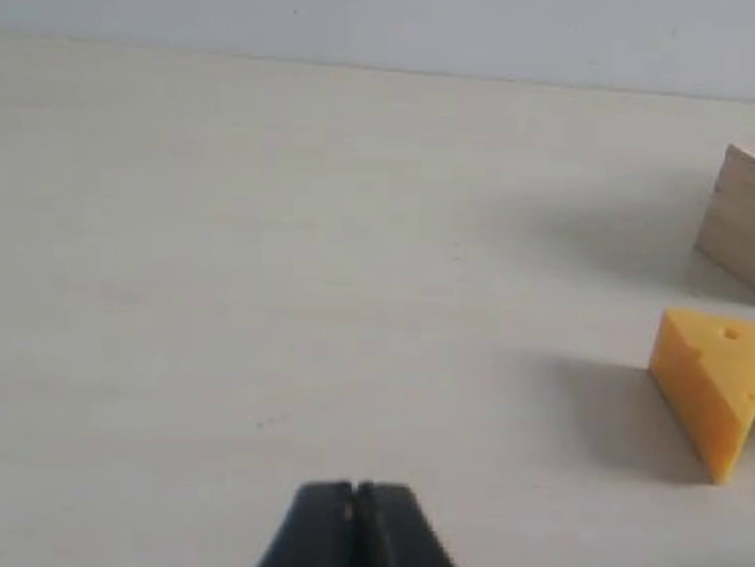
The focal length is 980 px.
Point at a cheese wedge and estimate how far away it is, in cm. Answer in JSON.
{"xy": [716, 384], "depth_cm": 35.8}
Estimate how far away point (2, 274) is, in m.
0.43
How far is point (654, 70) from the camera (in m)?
0.68
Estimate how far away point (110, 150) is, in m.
0.54
